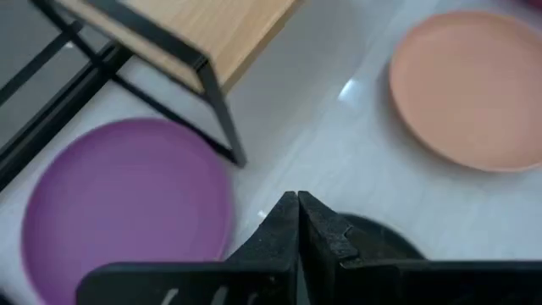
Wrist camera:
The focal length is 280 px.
| dist the surface at (73, 253) to the surface at (148, 56) | 0.243 m |
| closest to lens, the surface at (394, 38) or the surface at (73, 253) | the surface at (73, 253) |
| the surface at (193, 25) vs the surface at (38, 247) nearer | the surface at (193, 25) |
